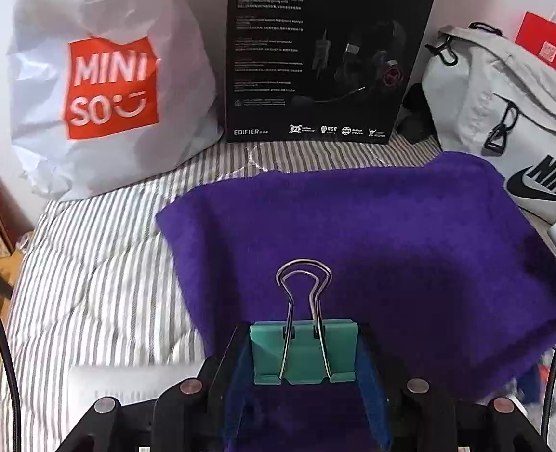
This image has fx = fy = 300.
spatial distance the spot at <277, 198> to the striped bed cover at <100, 267>	16.6 centimeters.
depth of the spot at <268, 179>	24.4 centimeters.
depth to the striped bed cover at <100, 267>	22.3 centimeters.
distance the spot at <133, 50> to the spot at <170, 157>	13.1 centimeters.
sensor-to-spot at <509, 277> distance	22.4 centimeters.
the spot at <133, 50> camera range	16.8 centimeters.
depth reading for the spot at <277, 198>	24.6 centimeters.
depth reading for the spot at <170, 157>	28.6 centimeters.
